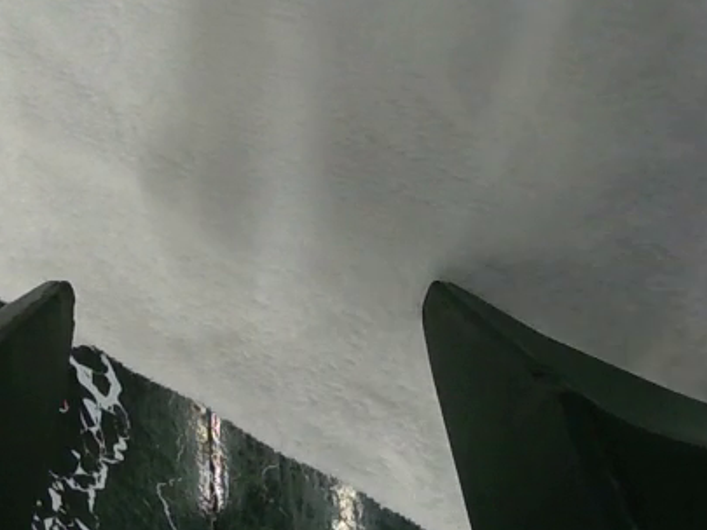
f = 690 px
From the lens, the towel seen at (257, 60) is about 0.153 m away.
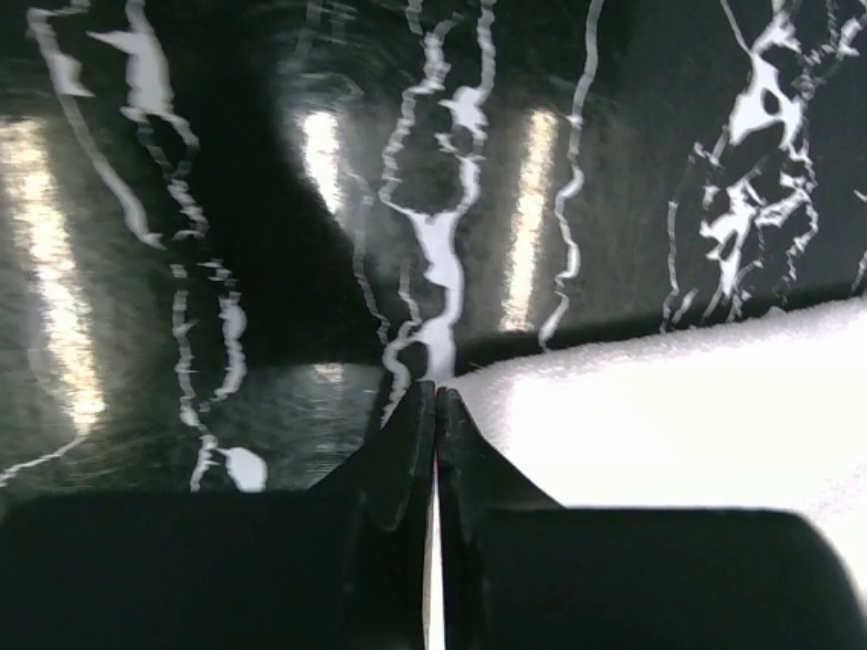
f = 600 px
From the lens, the white towel seen at (797, 409) is about 0.224 m away.
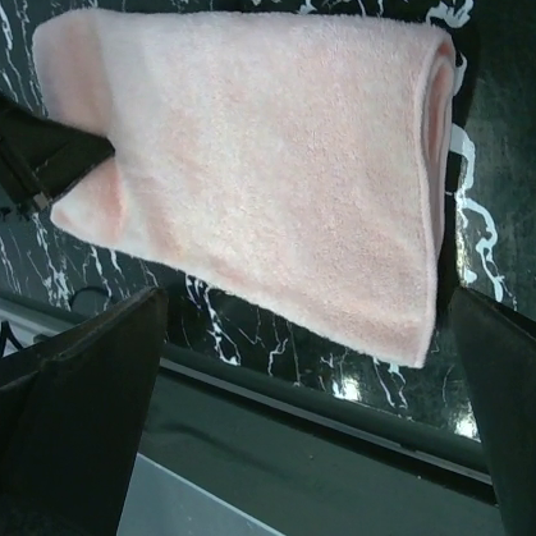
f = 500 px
From the lens, the pale pink towel seen at (275, 172) is about 0.291 m away.
